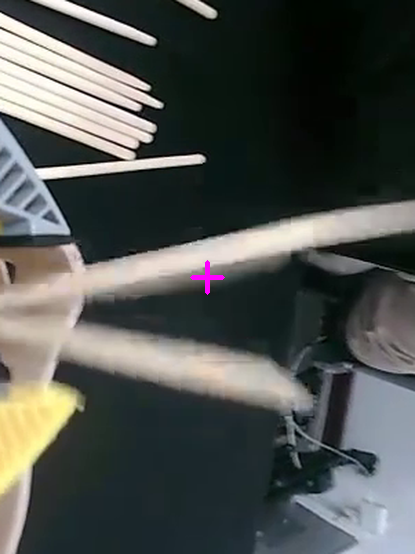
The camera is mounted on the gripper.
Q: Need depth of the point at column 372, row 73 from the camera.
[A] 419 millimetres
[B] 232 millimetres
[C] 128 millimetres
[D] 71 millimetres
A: [A] 419 millimetres
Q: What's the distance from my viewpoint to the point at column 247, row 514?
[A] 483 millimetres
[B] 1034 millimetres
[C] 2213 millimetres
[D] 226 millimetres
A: [A] 483 millimetres
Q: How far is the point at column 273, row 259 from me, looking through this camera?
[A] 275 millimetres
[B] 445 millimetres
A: [B] 445 millimetres
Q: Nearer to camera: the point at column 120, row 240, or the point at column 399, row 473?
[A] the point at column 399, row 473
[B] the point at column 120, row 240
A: [B] the point at column 120, row 240
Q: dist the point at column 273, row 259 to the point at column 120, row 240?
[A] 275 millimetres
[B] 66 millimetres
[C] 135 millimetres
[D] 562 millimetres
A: [C] 135 millimetres
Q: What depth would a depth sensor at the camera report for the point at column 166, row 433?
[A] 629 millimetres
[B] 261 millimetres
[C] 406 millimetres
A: [C] 406 millimetres
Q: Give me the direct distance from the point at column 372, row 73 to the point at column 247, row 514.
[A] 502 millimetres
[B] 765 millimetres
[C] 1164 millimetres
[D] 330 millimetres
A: [D] 330 millimetres
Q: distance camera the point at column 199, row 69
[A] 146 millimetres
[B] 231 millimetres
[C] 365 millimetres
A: [C] 365 millimetres
